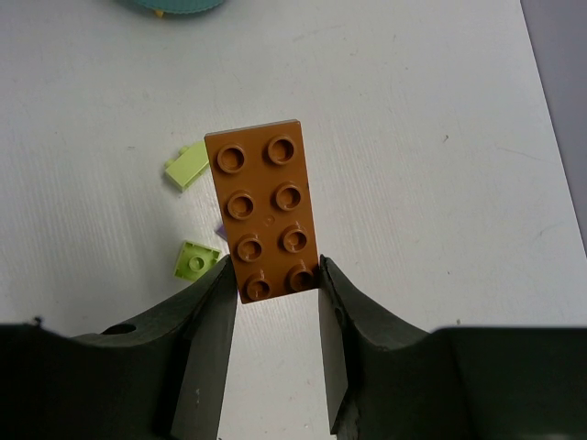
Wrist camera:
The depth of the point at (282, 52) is 13.9 in.
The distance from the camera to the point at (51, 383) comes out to 1.5 in.
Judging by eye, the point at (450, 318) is 15.4 in from the camera.
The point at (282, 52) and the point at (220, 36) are 2.4 in apart.
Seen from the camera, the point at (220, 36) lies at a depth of 13.3 in.
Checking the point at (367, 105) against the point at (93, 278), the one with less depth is the point at (93, 278).
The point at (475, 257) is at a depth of 16.0 in.
